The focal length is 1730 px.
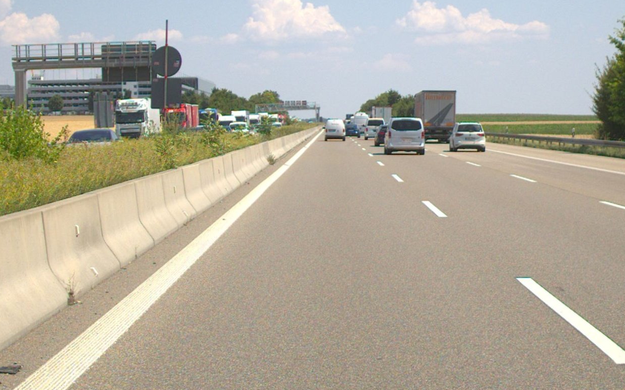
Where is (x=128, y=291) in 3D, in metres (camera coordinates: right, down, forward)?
(-1.68, 0.87, 15.89)

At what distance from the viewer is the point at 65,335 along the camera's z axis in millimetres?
12578

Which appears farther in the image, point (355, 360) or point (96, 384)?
point (355, 360)

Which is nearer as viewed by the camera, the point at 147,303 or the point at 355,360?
the point at 355,360

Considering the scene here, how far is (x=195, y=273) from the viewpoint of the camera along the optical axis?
58.8 ft

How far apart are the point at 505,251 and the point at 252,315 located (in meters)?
7.24

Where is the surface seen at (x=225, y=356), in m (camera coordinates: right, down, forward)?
(-0.59, 1.08, 11.72)

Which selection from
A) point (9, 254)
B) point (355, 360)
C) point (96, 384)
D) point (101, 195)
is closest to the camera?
point (96, 384)

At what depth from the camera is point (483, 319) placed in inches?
548

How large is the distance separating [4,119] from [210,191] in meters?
9.23

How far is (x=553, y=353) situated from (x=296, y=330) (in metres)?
2.11

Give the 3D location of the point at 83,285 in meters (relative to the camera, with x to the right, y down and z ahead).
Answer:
(-1.97, 0.77, 14.92)

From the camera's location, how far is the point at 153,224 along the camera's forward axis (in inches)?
840

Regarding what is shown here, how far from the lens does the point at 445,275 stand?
17.8m

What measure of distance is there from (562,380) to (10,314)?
395cm

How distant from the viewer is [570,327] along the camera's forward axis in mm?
13263

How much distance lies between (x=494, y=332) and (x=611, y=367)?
193 cm

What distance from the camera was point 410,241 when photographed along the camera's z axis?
74.6ft

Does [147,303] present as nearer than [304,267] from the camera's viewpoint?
Yes

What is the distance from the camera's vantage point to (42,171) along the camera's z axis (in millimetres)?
17838

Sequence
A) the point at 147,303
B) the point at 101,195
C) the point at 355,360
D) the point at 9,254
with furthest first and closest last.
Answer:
the point at 101,195 > the point at 147,303 > the point at 9,254 > the point at 355,360

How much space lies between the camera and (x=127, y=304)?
48.8ft

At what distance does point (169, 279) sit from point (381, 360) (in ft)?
20.2
